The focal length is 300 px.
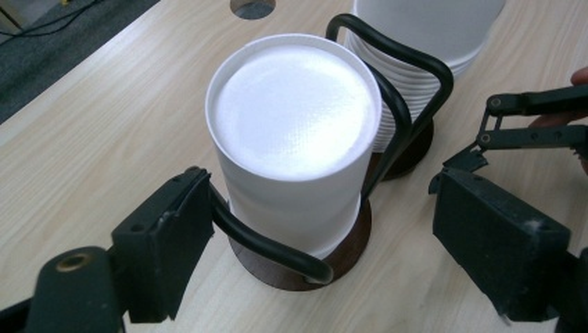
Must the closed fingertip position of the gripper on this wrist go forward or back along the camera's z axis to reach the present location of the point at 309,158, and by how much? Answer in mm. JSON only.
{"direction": "back", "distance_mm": 19}

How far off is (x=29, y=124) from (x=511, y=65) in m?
0.452

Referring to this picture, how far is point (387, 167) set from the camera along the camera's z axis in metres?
0.160

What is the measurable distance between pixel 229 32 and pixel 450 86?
0.241m

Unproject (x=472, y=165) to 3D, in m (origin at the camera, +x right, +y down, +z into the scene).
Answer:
(0.112, -0.001, 0.189)

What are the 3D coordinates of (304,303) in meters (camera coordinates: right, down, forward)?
(0.007, 0.095, 0.209)

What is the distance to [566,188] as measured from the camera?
0.245m

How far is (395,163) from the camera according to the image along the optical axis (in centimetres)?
23.9

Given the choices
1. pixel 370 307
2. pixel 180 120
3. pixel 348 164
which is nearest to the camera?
pixel 348 164

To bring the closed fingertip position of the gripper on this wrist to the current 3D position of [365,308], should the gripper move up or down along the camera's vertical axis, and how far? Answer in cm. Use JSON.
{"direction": "down", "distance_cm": 9.1}

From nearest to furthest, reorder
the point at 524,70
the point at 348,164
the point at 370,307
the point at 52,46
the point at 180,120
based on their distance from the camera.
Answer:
the point at 348,164, the point at 370,307, the point at 180,120, the point at 524,70, the point at 52,46

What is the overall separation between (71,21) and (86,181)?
50.89 inches

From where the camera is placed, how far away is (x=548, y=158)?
0.255 metres

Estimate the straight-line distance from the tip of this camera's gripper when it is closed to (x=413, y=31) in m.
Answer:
0.089

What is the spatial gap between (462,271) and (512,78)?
0.645 ft

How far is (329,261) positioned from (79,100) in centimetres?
26.2

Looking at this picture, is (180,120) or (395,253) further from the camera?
(180,120)

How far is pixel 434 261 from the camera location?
0.221 meters

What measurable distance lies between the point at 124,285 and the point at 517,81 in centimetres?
35.3

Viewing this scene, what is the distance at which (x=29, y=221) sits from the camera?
0.230 meters

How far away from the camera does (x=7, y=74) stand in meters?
1.059

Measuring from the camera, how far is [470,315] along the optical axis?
0.207m

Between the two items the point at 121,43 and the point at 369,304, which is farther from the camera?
the point at 121,43

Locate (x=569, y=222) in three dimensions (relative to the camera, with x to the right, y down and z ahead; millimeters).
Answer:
(215, 44, 233)

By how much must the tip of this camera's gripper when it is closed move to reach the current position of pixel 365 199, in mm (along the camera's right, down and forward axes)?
(39, 15, 92)

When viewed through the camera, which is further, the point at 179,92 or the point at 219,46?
the point at 219,46

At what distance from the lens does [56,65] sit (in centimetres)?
108.0
